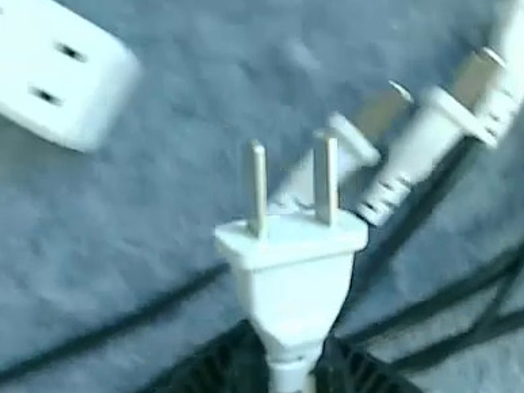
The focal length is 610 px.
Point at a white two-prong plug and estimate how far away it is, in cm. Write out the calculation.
Location: (291, 259)
Endpoints: (238, 296), (352, 260)
Apparent size = √((352 − 238)² + (296 − 260)²) = 120 px
Physical size ≈ 2.3 cm
Depth = focal length × physical size / apparent size = 610 × 2.3 / 120 = 11.7 cm
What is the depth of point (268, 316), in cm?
11.5
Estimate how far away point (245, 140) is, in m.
0.175
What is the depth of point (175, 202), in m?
0.173
